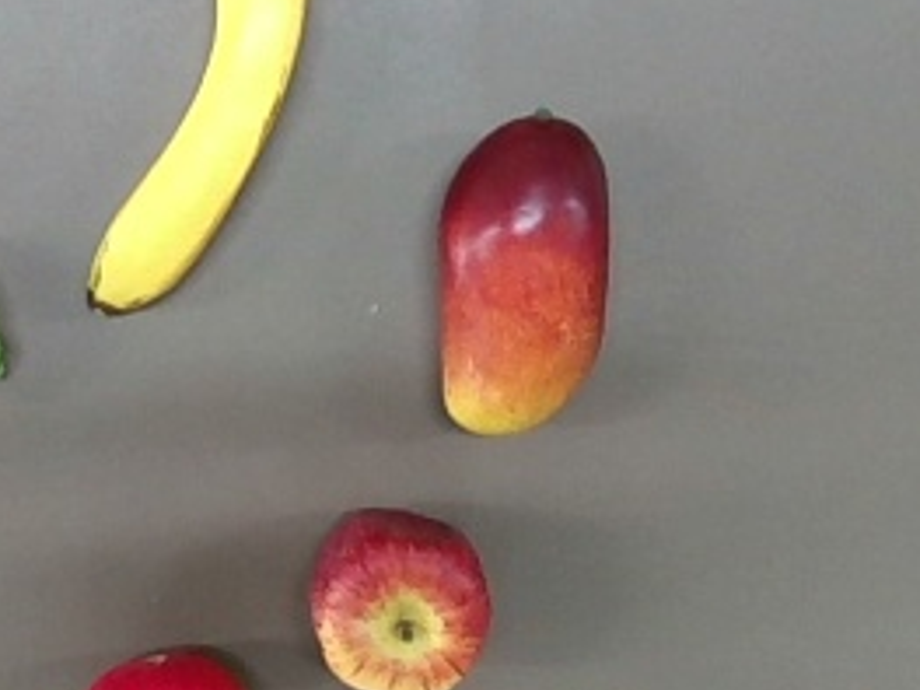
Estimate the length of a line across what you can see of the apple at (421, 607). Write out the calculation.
True span ~ 6.7 cm
Endpoints: (309, 589), (489, 619)
Span in pixels = sqrt((489 - 309)**2 + (619 - 589)**2) = 182 px
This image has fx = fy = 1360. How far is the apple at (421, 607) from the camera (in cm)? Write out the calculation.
Depth = focal length * true span / span in pixels = 1360 * 6.7 / 182 = 50.1 cm
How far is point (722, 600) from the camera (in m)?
0.56
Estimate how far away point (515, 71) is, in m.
0.54
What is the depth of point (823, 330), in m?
0.55
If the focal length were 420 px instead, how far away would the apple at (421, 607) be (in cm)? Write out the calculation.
Depth = focal length * true span / span in pixels = 420 * 6.7 / 182 = 15.5 cm
